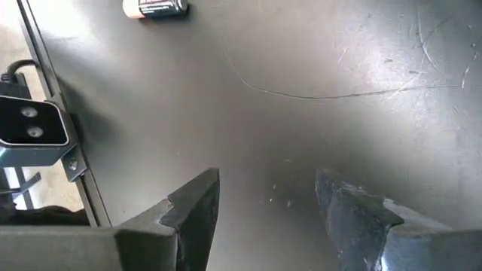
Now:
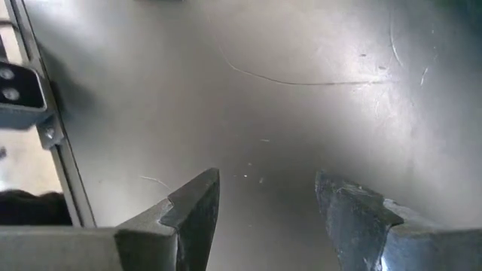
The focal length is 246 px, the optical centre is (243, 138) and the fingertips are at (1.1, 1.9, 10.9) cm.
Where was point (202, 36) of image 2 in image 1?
[215, 55]
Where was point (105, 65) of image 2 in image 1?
[122, 93]
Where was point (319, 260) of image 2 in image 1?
out of view
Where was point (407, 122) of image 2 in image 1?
[450, 130]
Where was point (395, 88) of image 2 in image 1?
[431, 93]
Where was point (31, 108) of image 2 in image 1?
[54, 144]
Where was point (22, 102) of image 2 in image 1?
[45, 140]
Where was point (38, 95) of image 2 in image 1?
[60, 129]
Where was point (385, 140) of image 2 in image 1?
[425, 152]
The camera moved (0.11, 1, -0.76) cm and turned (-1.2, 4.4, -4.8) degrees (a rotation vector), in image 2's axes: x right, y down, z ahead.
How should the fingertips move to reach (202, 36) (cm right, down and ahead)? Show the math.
Same point in image 1: (215, 55)
Lens distortion: small
Corrected for the turn = (215, 55) rotated by (1.2, -4.4, 4.8) degrees = (203, 45)
Shift in y = 45 − 36 = 9 px, too small to triangulate
Estimated depth ≈ 16.6 cm
Right of the camera = (x − centre x) × depth ÷ focal length = (202 − 243) × 16.6 ÷ 246 = -2.8 cm
Down from the camera = (y − centre y) × depth ÷ focal length = (36 − 138) × 16.6 ÷ 246 = -6.9 cm
From the fingertips = (right, down, depth) − fingertips = (-2.8, -6.9, 16.6) − (1.1, 1.9, 10.9) = (-3.9, -8.8, 5.7) cm
Is that point where the fingertips would close? no
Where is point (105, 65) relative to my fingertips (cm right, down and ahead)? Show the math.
Same point in image 1: (122, 93)
Lens distortion: small
Corrected for the turn = (122, 93) rotated by (1.2, -4.4, 4.8) degrees = (102, 74)
Shift in y = 74 − 65 = 9 px, too small to triangulate
Estimated depth ≈ 19.0 cm
Right of the camera = (x − centre x) × depth ÷ focal length = (105 − 243) × 19.0 ÷ 246 = -10.7 cm
Down from the camera = (y − centre y) × depth ÷ focal length = (65 − 138) × 19.0 ÷ 246 = -5.6 cm
From the fingertips = (right, down, depth) − fingertips = (-10.7, -5.6, 19.0) − (1.1, 1.9, 10.9) = (-11.8, -7.5, 8.1) cm
Is that point where the fingertips would close? no
